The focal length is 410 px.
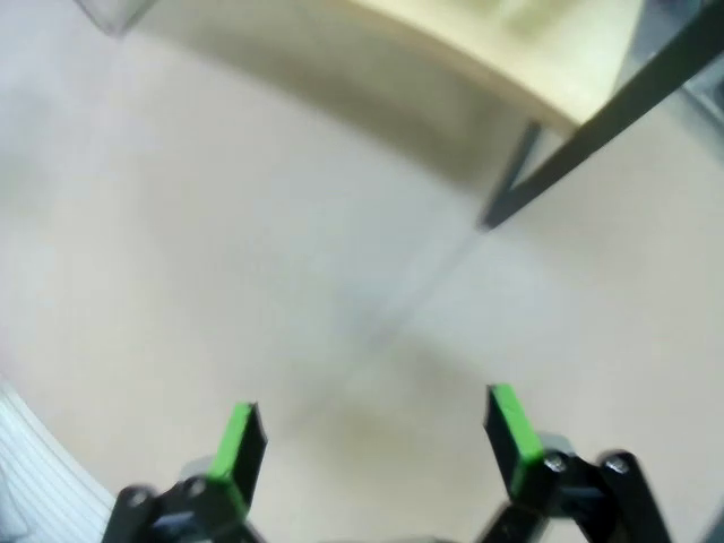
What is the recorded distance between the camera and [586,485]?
82 mm

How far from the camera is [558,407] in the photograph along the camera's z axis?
268 millimetres

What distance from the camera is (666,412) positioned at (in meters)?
0.248

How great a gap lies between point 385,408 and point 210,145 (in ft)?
0.859

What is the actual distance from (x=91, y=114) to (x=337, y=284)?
34.4cm

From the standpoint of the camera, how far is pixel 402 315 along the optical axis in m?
0.295

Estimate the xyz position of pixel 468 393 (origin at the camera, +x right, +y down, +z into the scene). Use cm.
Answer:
(8.2, 7.8, 28.3)

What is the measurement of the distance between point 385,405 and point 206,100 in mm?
305

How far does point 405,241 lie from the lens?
0.297 meters

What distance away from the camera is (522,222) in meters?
0.281

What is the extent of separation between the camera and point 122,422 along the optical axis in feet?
1.105

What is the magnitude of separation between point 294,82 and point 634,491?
352 millimetres

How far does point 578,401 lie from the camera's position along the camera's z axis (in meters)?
0.265

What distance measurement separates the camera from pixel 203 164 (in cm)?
33.2

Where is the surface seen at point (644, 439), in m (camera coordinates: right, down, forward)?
(0.226, 0.121, 0.250)

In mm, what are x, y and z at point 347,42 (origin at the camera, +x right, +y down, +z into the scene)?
(-6, -208, 313)

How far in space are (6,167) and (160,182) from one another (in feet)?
0.974

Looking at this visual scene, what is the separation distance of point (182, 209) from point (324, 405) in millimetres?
204
